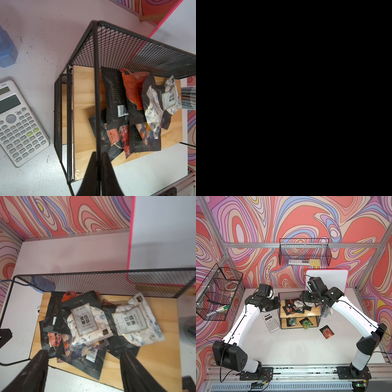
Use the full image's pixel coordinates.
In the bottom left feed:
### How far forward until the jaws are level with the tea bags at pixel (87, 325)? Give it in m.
The tea bags at pixel (87, 325) is 0.093 m ahead.

